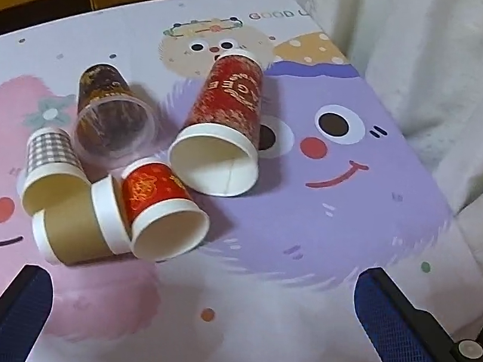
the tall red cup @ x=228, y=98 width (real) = 8 centimeters.
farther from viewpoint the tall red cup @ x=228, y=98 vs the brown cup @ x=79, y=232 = The tall red cup.
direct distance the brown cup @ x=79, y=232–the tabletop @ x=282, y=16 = 51 centimeters.
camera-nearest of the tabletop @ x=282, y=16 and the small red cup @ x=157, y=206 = The small red cup.
